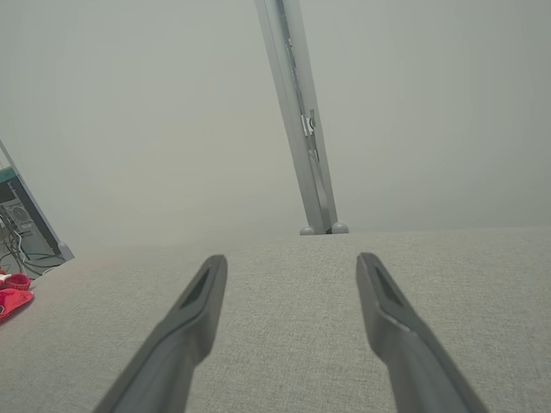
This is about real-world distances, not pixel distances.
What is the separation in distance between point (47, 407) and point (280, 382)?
8.19 inches

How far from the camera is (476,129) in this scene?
561 millimetres

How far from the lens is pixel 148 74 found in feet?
2.401

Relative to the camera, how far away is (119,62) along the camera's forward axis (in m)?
0.735

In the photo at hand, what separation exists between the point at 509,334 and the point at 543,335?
21 mm

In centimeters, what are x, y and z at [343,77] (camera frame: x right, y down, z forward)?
(13.1, -24.9, 61.5)

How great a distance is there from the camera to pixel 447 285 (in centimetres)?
28.8

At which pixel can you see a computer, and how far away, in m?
(10, 213), 1.211 m

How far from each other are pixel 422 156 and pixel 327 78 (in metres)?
0.240

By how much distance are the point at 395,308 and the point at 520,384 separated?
0.183 meters

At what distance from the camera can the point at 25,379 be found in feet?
1.037

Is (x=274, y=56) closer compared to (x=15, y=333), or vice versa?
(x=15, y=333)

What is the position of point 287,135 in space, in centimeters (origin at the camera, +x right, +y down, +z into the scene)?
(2.8, -15.5, 69.9)

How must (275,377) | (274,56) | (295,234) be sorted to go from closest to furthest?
(275,377), (274,56), (295,234)

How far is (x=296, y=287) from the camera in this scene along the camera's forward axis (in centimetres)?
33.9

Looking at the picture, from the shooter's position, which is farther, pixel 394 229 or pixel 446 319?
pixel 394 229

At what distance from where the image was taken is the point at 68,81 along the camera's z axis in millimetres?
787

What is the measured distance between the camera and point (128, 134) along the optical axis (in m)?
0.816
